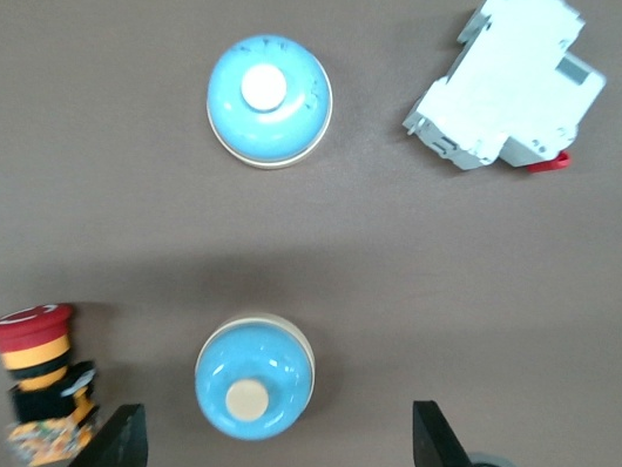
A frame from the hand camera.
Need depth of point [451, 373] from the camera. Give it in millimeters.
About 249 mm.
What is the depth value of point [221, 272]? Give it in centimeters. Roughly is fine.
About 25 cm.
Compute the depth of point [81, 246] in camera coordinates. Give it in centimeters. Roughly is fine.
About 24 cm.
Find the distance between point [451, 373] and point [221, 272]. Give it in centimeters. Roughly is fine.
About 14 cm.
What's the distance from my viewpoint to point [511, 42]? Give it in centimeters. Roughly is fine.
About 21 cm.
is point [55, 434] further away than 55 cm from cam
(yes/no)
No.
